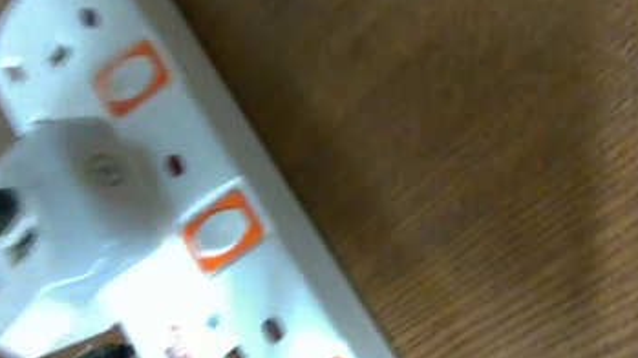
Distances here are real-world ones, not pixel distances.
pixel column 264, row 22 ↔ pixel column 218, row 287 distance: 3 in
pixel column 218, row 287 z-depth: 7 in
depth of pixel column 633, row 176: 5 in
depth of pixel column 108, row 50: 8 in
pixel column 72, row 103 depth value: 8 in
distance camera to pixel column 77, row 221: 6 in
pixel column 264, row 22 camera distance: 7 in
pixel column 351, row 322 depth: 7 in
